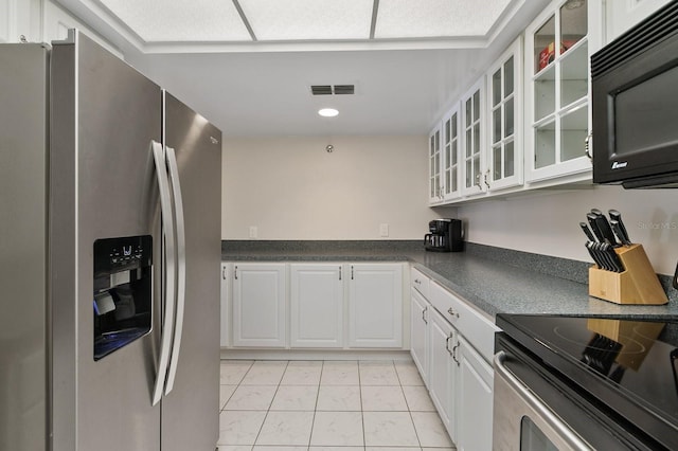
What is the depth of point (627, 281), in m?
1.17
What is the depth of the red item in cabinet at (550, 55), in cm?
137.2
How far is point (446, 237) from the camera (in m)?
3.01
